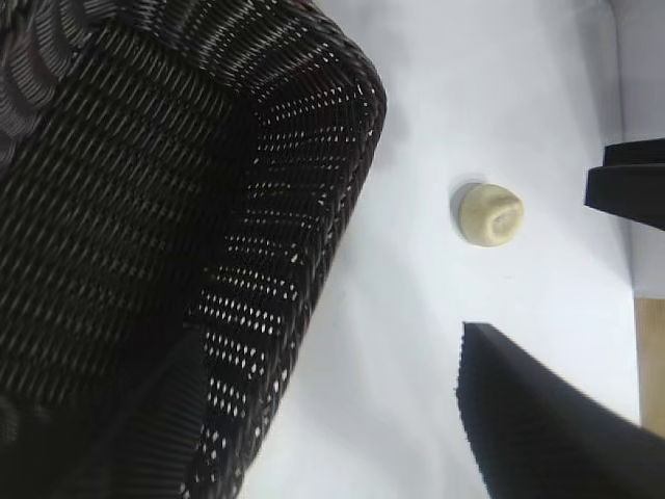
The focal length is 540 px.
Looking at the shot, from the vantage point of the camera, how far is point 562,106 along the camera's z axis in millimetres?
566

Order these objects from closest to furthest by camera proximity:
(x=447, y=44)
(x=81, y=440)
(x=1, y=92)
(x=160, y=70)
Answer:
(x=81, y=440) < (x=1, y=92) < (x=160, y=70) < (x=447, y=44)

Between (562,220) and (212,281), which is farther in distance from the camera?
(562,220)

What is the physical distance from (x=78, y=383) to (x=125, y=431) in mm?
267

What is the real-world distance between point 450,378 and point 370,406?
0.089m

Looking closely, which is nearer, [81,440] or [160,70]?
[81,440]

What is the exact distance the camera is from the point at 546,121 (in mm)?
549

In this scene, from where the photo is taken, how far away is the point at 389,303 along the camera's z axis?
0.432 meters

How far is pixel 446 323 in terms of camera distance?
18.49 inches

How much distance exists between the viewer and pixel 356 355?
41.4 cm

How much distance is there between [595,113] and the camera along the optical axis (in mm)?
601

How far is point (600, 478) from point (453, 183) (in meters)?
0.418

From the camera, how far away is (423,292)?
454mm

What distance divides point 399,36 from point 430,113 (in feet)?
0.222

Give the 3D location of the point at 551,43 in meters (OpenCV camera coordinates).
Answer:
(0.217, -0.197, 0.553)

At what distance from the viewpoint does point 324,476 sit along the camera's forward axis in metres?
0.399

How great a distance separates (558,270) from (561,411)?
0.517 metres

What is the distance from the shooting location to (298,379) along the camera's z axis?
1.262 ft

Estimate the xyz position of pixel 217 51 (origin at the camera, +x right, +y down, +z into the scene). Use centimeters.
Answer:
(-7.3, -11.0, 32.3)

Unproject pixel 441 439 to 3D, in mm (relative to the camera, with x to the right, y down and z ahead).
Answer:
(88, 176, 467)

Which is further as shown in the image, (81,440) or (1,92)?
(1,92)

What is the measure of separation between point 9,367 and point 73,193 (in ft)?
0.323

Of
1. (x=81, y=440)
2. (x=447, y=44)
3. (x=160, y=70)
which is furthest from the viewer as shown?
(x=447, y=44)
